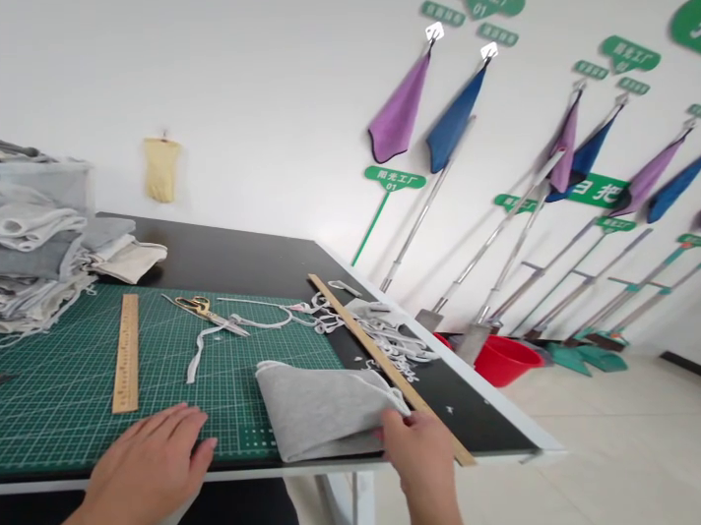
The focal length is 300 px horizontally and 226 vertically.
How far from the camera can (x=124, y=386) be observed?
1.043ft

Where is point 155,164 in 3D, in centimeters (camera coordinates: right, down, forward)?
(-78.3, -53.1, 111.5)

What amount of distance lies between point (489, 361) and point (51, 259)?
87.56 inches

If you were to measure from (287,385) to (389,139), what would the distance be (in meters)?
1.345

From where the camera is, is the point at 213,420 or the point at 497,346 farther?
the point at 497,346

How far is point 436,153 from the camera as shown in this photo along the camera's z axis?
5.036 feet

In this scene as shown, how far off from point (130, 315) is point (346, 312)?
472mm

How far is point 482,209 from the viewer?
6.132ft

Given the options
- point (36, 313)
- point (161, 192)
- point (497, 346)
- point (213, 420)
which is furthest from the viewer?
point (497, 346)

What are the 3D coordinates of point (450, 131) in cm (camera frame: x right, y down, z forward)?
(40.0, -73.8, 150.5)

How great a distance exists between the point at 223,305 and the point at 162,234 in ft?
3.013

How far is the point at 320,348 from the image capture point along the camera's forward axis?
0.557 meters

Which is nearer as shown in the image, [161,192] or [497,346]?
[161,192]

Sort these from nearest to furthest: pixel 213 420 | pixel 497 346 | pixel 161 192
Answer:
1. pixel 213 420
2. pixel 161 192
3. pixel 497 346

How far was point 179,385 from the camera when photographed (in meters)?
0.356

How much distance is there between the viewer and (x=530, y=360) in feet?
6.497

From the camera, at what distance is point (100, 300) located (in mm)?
494

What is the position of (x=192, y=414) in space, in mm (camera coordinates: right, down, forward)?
(-176, 228, 293)

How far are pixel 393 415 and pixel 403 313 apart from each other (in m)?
0.482

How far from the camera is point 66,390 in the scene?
0.287 m

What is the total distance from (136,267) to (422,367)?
67.8 centimetres

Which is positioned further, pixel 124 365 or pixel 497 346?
pixel 497 346

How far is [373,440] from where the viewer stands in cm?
36.6
